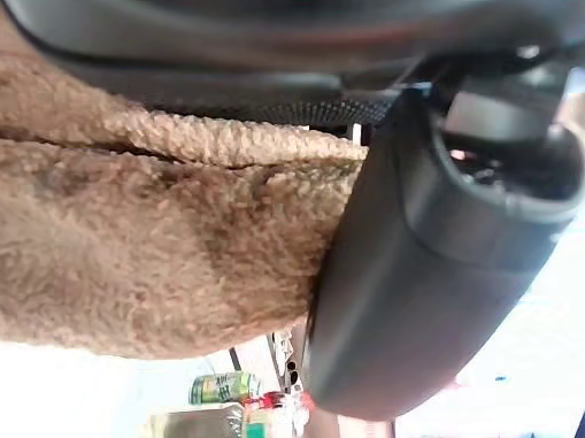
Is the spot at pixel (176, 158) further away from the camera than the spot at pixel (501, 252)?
yes

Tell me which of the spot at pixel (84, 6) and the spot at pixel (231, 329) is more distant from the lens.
That would be the spot at pixel (231, 329).

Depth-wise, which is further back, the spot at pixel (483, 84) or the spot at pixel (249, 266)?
The spot at pixel (249, 266) is the farther one.

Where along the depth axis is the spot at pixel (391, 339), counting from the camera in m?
0.071 m from the camera.

